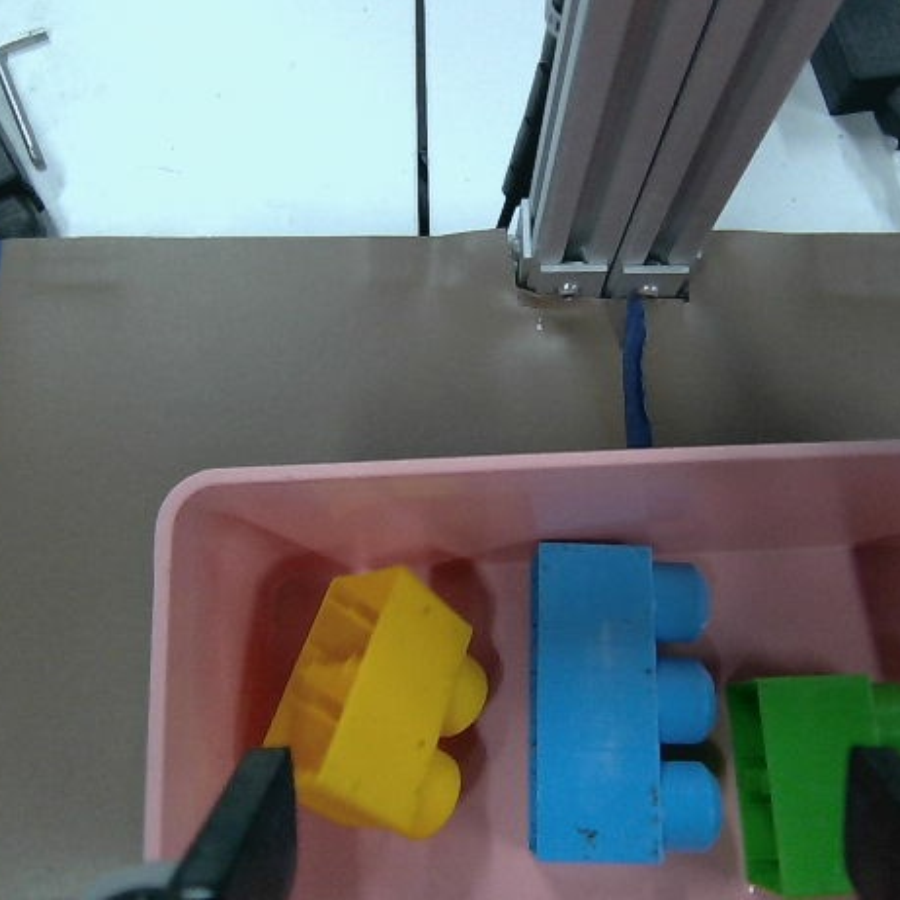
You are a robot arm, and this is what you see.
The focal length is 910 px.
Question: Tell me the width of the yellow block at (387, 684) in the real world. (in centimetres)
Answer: I'd estimate 5.6 centimetres.

